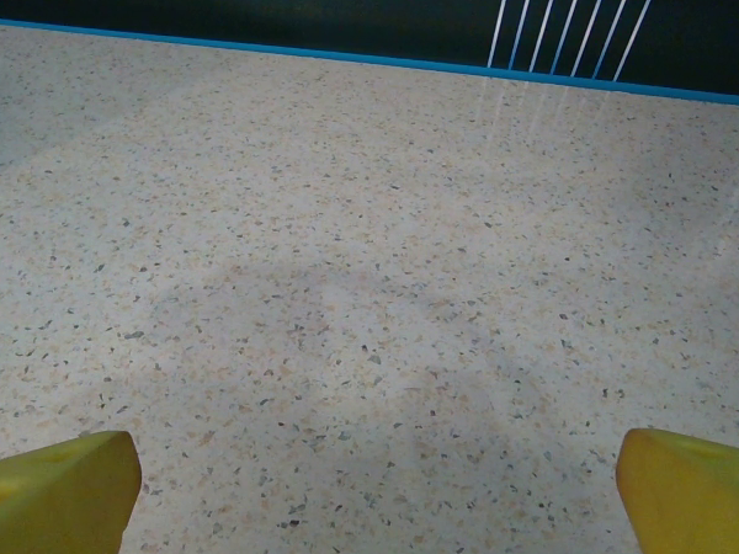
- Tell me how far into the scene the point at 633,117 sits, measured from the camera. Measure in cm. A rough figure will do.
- 36 cm
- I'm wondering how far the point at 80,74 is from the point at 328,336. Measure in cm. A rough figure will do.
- 30 cm
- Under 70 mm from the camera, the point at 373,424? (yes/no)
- no
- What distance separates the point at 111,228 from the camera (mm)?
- 246 mm
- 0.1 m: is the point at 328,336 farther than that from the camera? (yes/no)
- yes
